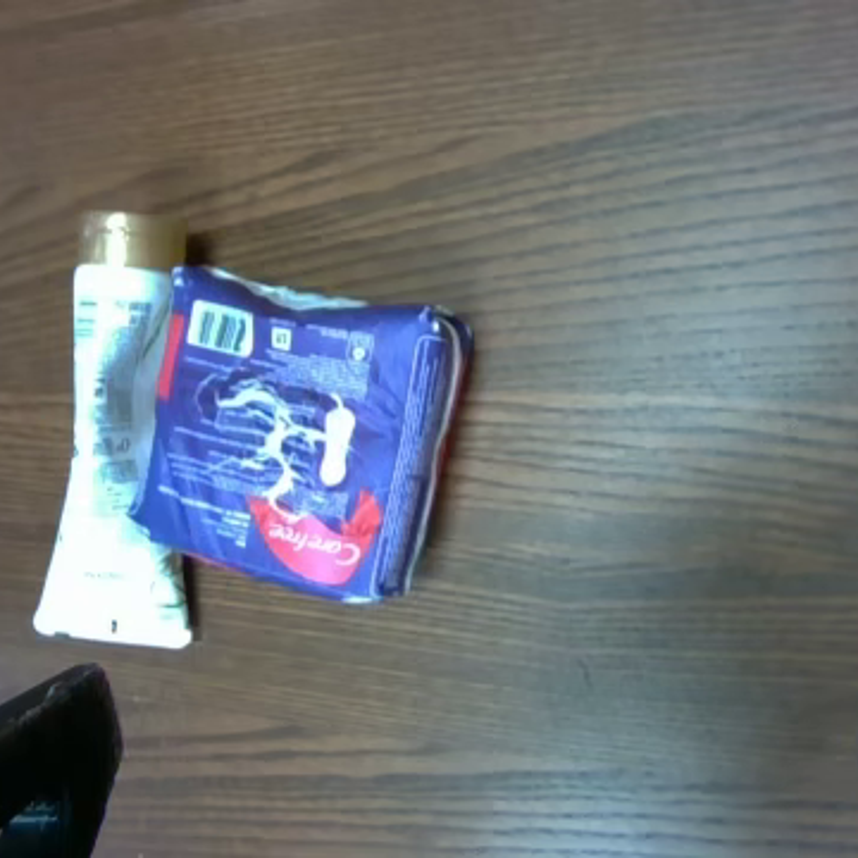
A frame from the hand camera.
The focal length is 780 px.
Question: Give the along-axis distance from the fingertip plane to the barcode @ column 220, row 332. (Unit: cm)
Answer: 25 cm

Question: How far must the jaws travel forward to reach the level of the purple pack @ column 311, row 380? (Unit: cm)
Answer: 23 cm

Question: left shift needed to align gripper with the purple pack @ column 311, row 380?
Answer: Yep

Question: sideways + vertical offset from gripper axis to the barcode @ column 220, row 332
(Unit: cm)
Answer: Left 12 cm, down 3 cm

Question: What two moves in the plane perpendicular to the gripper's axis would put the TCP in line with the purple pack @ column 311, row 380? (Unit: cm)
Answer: Left 7 cm, down 4 cm

